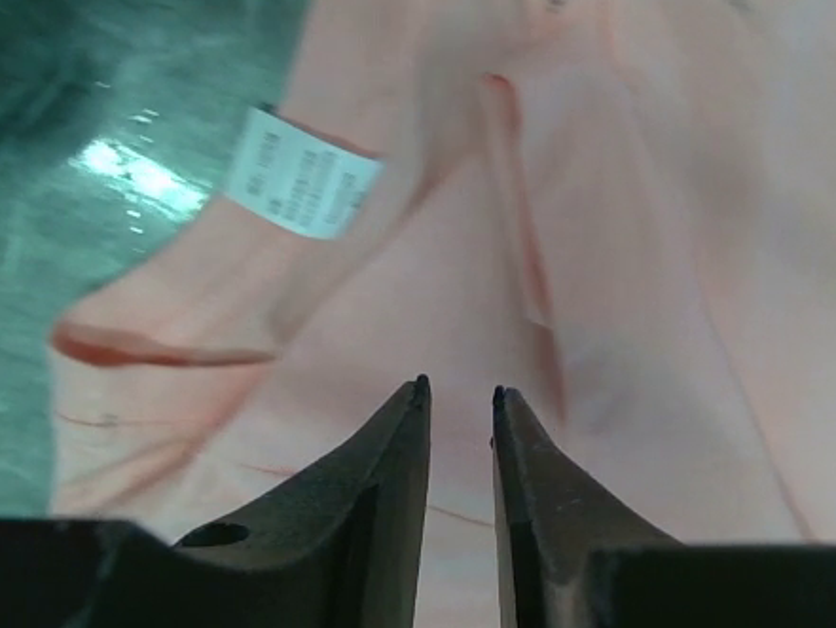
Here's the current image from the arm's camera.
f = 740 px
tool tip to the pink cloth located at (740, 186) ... 116 mm
